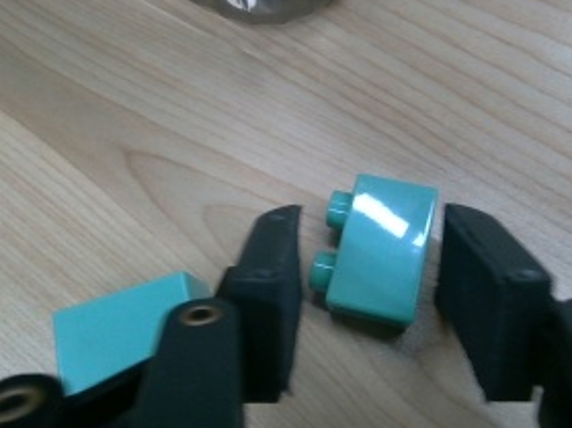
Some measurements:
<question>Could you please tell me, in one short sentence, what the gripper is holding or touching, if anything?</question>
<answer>The gripper's fingers are on either side of a teal toy block, but they don't clearly appear to be touching it.</answer>
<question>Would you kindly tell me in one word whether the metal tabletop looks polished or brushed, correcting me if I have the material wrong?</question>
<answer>Wooden</answer>
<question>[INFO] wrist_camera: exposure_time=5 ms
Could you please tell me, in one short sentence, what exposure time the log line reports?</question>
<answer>The log line reports an exposure time of 5 ms.</answer>
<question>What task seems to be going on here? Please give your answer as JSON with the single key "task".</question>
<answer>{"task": "picking up a teal toy block"}</answer>
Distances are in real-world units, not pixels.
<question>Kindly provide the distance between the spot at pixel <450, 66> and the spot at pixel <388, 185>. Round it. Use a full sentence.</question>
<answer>A string stretched from the spot at pixel <450, 66> to the spot at pixel <388, 185> would measure 2 inches.</answer>
